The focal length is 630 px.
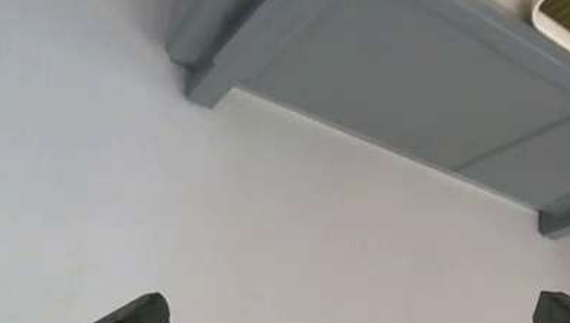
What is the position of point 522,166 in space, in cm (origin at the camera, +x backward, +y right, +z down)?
(-44.2, 17.4, 0.3)

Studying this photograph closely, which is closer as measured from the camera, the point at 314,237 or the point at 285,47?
the point at 285,47

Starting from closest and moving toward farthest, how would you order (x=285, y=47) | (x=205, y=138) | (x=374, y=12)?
(x=374, y=12)
(x=285, y=47)
(x=205, y=138)

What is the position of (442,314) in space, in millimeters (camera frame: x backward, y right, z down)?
(-431, 114, 110)

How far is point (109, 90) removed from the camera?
1.200 feet

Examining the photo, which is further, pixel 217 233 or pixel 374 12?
pixel 217 233

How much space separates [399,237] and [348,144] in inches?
2.94

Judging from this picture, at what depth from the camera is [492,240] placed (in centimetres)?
48.1

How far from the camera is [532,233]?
1.676 feet

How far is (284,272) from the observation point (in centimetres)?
38.1

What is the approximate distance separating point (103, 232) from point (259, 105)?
0.429ft

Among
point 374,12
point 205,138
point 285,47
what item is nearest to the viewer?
point 374,12

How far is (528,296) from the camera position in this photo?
1.584 feet

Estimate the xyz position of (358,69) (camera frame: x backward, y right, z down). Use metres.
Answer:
(-0.358, 0.042, -0.051)

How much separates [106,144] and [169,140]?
0.04 meters

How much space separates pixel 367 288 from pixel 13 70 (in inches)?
9.45

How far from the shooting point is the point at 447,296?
0.44 m

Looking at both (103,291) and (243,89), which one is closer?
(103,291)

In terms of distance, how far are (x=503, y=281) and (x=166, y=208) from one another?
0.897 ft

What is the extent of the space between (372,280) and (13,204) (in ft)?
0.72

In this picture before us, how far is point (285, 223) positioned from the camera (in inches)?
15.48

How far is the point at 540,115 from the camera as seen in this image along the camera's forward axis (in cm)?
37.2

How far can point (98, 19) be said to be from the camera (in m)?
0.38
